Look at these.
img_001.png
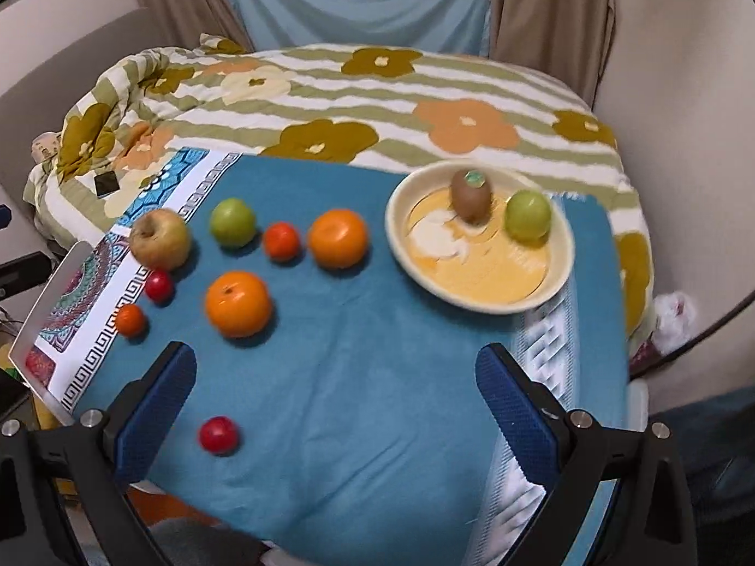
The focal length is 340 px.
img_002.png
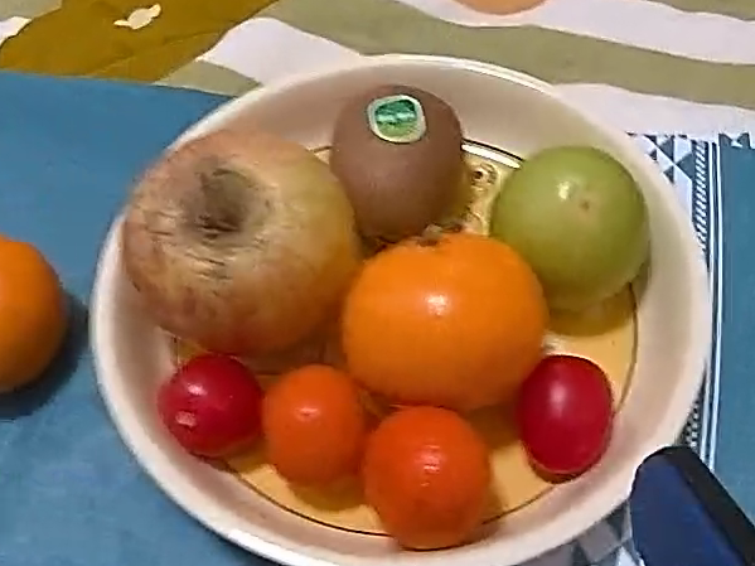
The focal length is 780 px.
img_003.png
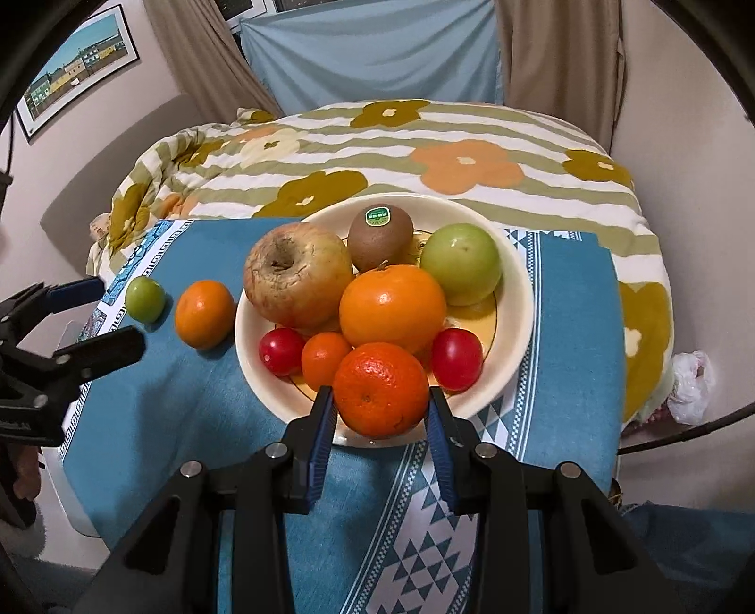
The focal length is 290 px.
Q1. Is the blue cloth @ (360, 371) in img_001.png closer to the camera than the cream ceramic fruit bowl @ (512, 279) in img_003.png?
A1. nope

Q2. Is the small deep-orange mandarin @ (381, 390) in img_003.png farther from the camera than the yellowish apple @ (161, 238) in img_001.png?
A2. nope

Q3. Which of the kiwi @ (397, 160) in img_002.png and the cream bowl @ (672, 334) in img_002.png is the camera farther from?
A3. kiwi

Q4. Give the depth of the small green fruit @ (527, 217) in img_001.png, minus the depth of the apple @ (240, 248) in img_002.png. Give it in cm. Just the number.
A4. 8

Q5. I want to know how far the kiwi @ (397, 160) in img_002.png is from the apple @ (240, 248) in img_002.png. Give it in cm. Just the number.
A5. 7

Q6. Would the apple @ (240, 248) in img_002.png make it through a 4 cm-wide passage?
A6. nope

